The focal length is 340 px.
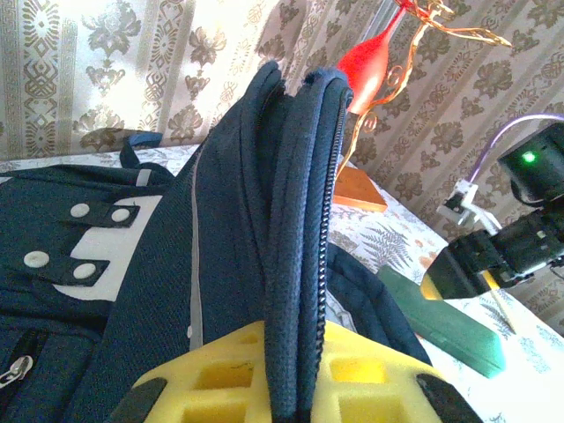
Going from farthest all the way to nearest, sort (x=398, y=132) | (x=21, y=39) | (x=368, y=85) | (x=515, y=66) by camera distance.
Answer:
1. (x=398, y=132)
2. (x=515, y=66)
3. (x=368, y=85)
4. (x=21, y=39)

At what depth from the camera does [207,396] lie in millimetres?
59

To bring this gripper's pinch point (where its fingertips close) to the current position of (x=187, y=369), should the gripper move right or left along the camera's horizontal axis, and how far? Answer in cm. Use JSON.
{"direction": "left", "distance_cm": 2.1}

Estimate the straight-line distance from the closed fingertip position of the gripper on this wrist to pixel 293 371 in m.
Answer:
0.03

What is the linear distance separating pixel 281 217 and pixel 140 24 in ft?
1.47

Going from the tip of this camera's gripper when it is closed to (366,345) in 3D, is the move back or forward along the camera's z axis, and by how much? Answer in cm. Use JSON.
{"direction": "back", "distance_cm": 1.9}

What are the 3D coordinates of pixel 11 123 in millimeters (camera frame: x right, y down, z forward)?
(-312, -101, 388)

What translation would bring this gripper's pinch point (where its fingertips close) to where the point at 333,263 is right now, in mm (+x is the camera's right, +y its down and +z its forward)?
(53, 24, 296)

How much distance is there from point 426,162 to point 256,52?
440 mm

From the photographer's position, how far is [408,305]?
0.46 metres

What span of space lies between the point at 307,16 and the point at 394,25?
0.17m

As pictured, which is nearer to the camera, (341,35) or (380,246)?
(380,246)

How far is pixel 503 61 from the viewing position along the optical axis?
0.63 meters

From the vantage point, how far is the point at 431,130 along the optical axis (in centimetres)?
74.4

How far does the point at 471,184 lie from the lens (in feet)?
1.34

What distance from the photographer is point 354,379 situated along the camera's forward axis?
0.240 feet

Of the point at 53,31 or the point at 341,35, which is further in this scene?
the point at 341,35

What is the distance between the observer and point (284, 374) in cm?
6.2

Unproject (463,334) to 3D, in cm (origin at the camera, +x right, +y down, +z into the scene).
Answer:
(24.3, 16.6, 46.2)

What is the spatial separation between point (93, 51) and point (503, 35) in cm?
68.1

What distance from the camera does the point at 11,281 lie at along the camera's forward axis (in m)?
0.25

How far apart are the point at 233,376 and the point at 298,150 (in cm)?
5.0

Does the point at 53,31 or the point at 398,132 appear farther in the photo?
the point at 398,132

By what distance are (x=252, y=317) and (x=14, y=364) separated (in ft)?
0.69

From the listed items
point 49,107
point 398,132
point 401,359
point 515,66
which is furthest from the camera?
point 398,132

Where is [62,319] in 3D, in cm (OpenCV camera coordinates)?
(-16.2, 7.8, 24.7)

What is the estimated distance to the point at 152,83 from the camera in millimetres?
478
